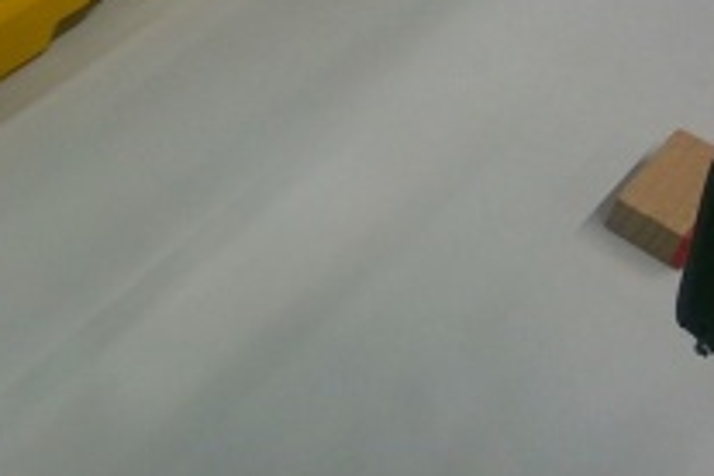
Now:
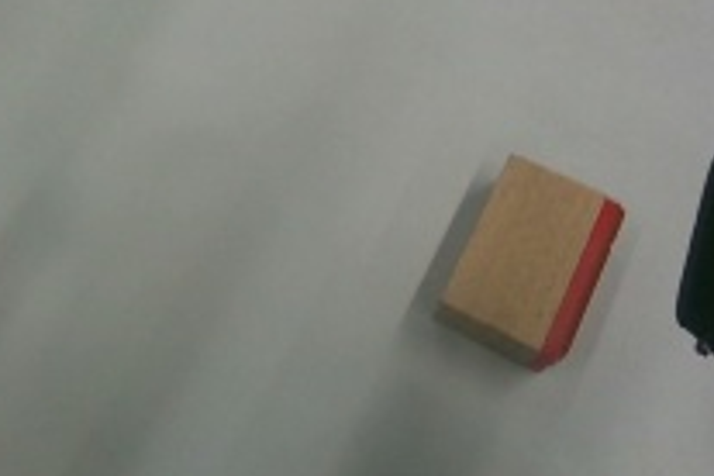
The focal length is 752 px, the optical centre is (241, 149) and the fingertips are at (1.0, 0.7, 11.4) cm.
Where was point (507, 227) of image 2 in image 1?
[669, 168]
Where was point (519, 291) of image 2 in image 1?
[674, 200]
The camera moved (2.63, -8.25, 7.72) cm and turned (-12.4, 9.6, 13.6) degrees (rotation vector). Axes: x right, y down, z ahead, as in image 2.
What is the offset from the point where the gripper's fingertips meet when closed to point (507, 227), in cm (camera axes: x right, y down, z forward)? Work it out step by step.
In image 1: (669, 168)
Lens distortion: small
Without the rotation = (669, 168) rotated by (12.4, -9.6, -13.6) degrees = (500, -74)
Shift in y = -74 - 227 = -301 px
Pixels from centre = -74 - 149 = -223 px
Depth = (focal length * move down - pixels from centre * move ahead) / shift = (752 * (-8.25) - (-223) * 7.72) / (-301) = (-6204 - (-1721.56)) / (-301) = -4482.44 / (-301) = 14.9 cm
Right of the camera = (x - centre x) * depth / focal length = (507 - 241) * 14.9 / 752 = 5.3 cm
Down from the camera = (y - centre y) * depth / focal length = (227 - 149) * 14.9 / 752 = 1.5 cm
Offset = (right, down, depth) - fingertips = (5.3, 1.5, 14.9) - (1.0, 0.7, 11.4) = (4.3, 0.8, 3.5) cm
If I closed now, would that point be between the fingertips? no
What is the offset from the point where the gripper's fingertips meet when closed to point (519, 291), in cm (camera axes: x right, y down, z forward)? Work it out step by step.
In image 1: (674, 200)
Lens distortion: small
Without the rotation = (674, 200) rotated by (12.4, -9.6, -13.6) degrees = (509, -44)
Shift in y = -44 - 291 = -335 px
Pixels from centre = -44 - 149 = -193 px
Depth = (focal length * move down - pixels from centre * move ahead) / shift = (752 * (-8.25) - (-193) * 7.72) / (-335) = (-6204 - (-1489.96)) / (-335) = -4714.04 / (-335) = 14.1 cm
Right of the camera = (x - centre x) * depth / focal length = (519 - 241) * 14.1 / 752 = 5.2 cm
Down from the camera = (y - centre y) * depth / focal length = (291 - 149) * 14.1 / 752 = 2.7 cm
Offset = (right, down, depth) - fingertips = (5.2, 2.7, 14.1) - (1.0, 0.7, 11.4) = (4.2, 2.0, 2.7) cm
If I closed now, would that point be between the fingertips? no
